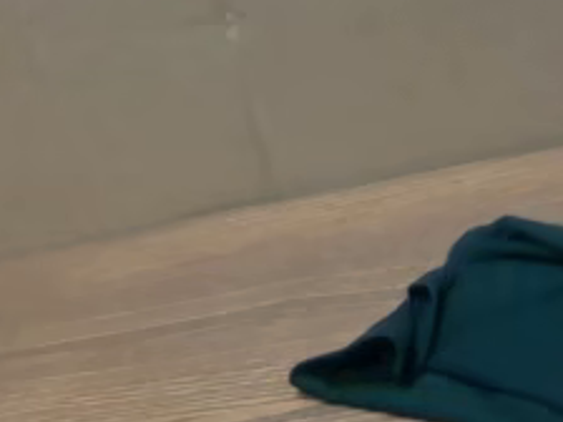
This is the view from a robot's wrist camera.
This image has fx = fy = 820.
- the brown cardboard wall at (177, 11) distance from the spot at pixel (451, 267): 282 mm
- far object the spot at pixel (174, 84) vs the spot at pixel (451, 267): the spot at pixel (174, 84)
- the brown cardboard wall at (177, 11) camera range: 596 mm
- the spot at pixel (310, 124) / the spot at pixel (295, 290) distance: 159 mm
